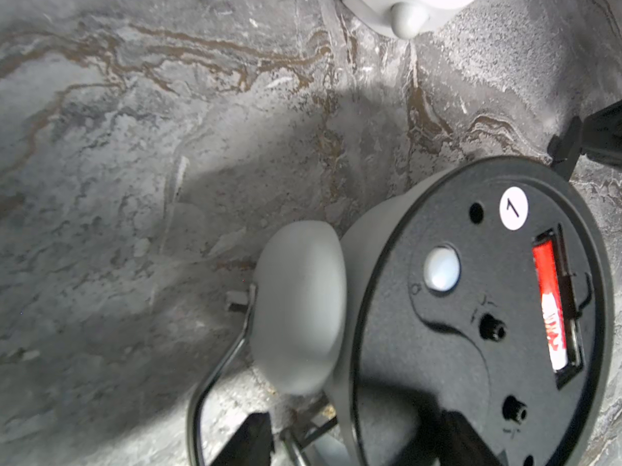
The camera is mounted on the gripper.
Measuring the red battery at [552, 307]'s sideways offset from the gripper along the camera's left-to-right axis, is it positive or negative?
positive

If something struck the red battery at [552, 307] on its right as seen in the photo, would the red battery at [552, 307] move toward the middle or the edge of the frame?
the middle

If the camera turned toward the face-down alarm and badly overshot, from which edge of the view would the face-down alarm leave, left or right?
left

